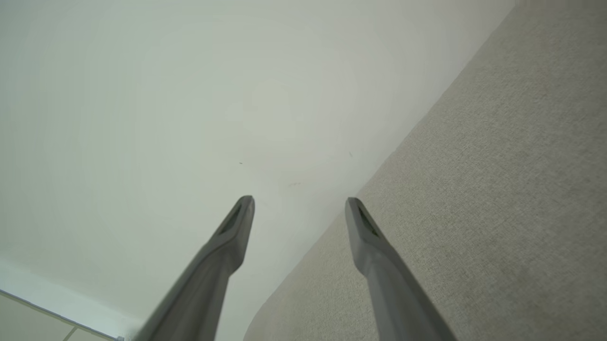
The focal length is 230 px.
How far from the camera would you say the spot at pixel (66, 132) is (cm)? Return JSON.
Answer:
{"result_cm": 63.0}
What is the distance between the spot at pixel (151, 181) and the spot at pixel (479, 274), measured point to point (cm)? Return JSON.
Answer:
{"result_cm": 77.4}
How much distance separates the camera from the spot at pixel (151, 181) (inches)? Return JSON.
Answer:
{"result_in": 27.0}
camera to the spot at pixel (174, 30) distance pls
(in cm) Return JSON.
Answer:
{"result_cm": 50.8}
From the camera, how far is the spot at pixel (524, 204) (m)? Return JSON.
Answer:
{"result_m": 0.161}
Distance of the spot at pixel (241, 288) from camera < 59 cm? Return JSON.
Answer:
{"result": false}
